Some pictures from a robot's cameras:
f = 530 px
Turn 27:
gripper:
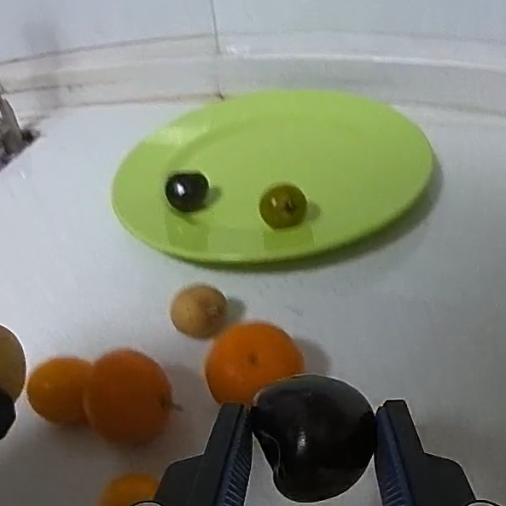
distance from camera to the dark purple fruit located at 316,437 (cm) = 11
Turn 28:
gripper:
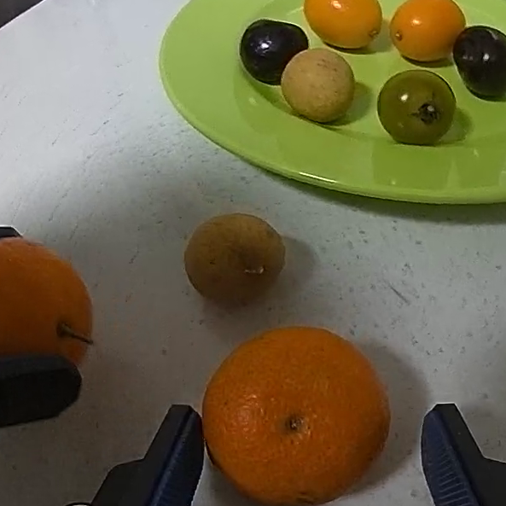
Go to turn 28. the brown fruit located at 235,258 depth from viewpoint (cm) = 14
